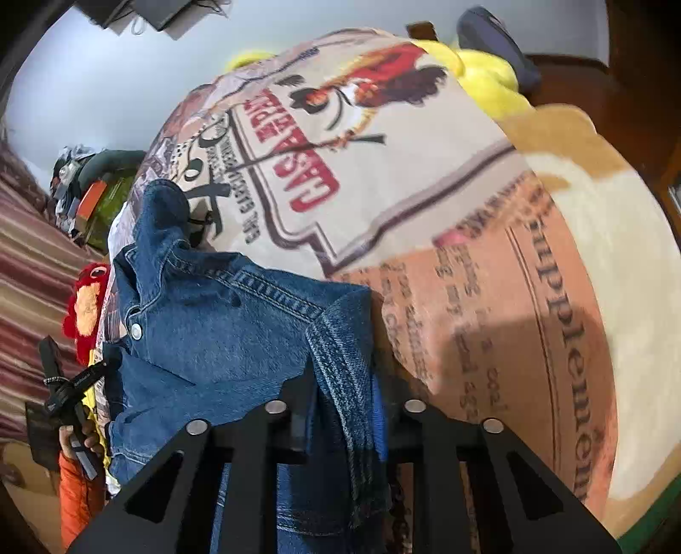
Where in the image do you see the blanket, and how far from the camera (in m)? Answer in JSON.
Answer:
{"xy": [490, 256], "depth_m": 0.112}

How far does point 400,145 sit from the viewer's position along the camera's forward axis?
16.1 cm

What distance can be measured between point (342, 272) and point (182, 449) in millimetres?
119

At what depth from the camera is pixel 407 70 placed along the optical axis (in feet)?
0.613

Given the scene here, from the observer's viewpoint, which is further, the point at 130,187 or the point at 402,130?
the point at 130,187

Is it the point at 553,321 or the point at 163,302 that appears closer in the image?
the point at 553,321

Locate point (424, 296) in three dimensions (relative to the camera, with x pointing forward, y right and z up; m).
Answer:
(0.122, 0.039, -0.004)

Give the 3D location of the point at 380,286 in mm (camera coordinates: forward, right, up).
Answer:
(135, 19, 1)

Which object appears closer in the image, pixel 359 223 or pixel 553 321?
pixel 553 321

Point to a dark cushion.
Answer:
(493,38)

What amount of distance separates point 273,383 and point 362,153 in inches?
6.43

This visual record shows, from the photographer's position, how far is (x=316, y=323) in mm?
111

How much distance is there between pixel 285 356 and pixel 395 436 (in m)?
0.084

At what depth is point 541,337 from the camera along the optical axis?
0.289 feet

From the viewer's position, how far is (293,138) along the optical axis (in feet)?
0.662

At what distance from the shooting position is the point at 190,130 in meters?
0.379

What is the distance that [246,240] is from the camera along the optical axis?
0.594 feet

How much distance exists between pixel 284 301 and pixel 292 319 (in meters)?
0.011

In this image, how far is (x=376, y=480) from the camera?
83 mm
